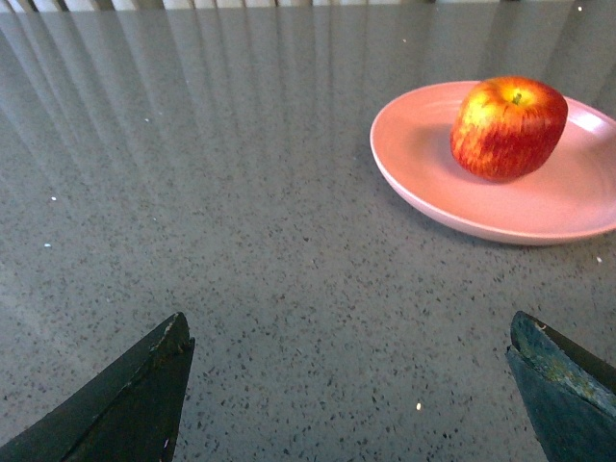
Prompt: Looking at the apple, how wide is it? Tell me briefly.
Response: Probably around 67 mm.

